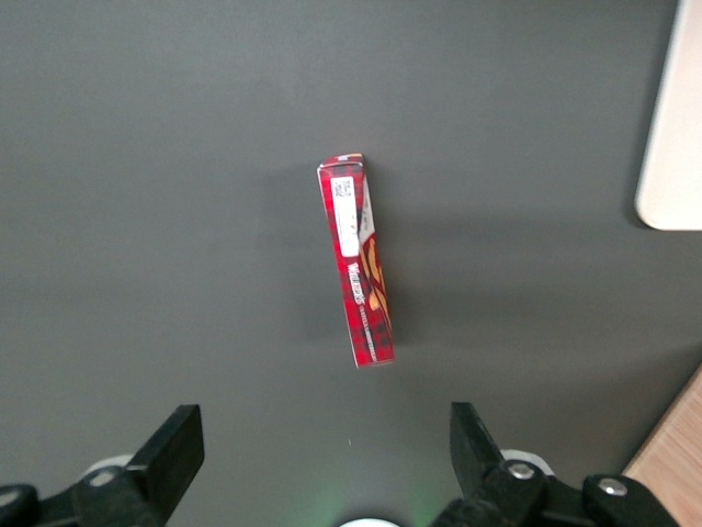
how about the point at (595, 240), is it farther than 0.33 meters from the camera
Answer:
Yes.
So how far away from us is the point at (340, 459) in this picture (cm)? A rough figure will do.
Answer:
The depth is 61 centimeters.
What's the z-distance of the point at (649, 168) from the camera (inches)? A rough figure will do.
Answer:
Roughly 18 inches from the viewpoint.
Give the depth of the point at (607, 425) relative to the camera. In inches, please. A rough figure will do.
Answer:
I'd say 23 inches.
